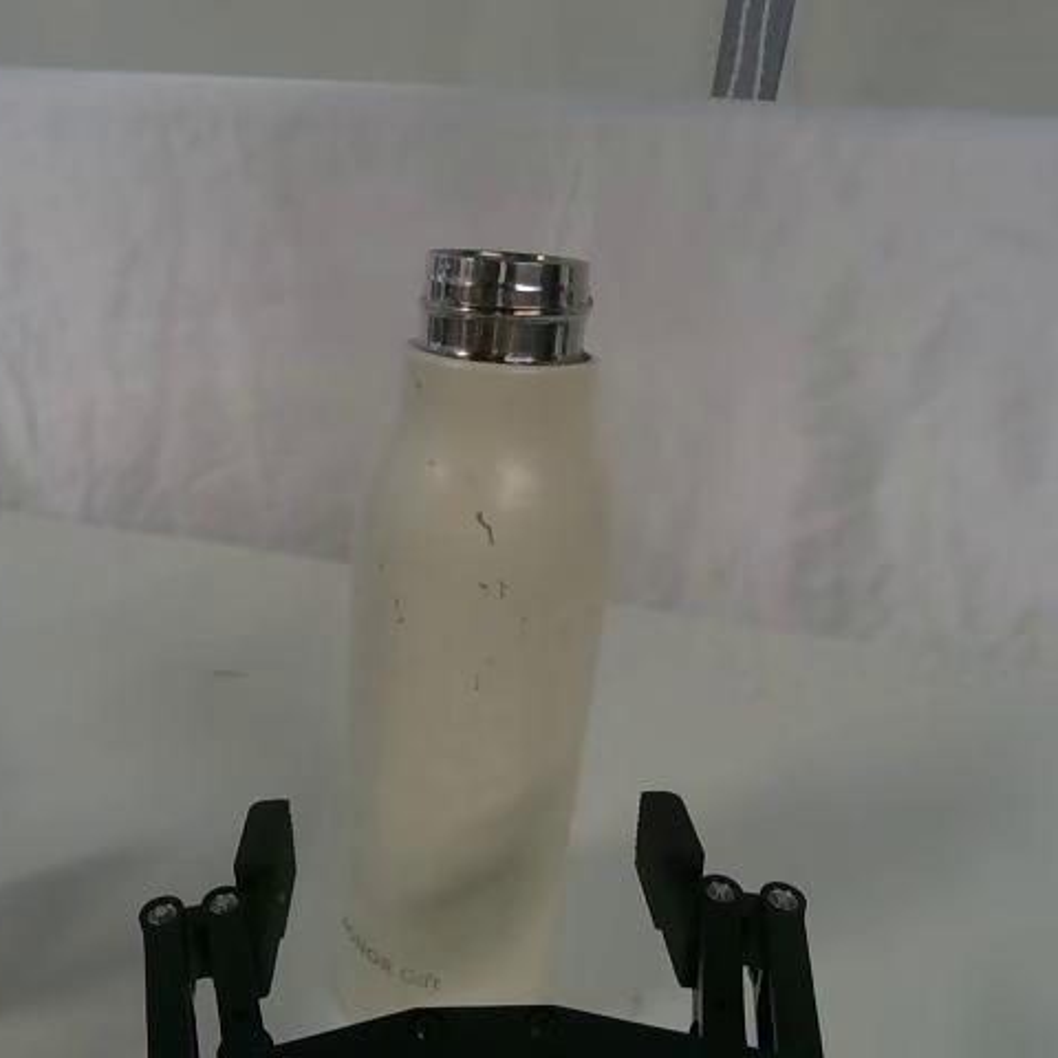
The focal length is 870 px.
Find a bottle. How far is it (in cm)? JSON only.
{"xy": [481, 545], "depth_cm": 19.2}
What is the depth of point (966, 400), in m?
0.546
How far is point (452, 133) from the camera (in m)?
0.553
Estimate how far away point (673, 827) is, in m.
0.164
